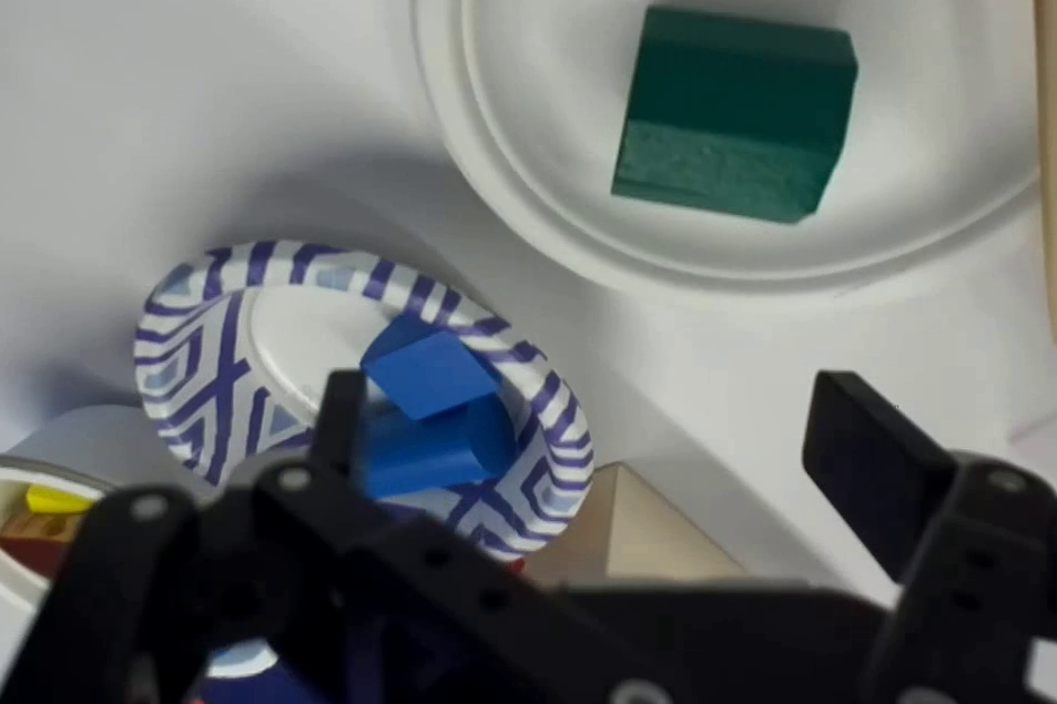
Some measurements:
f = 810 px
Can you tell me which is farther away, the white plate or the green block? the white plate
How wide is the green block, for grasping purposes? Use inches. 1.7 inches
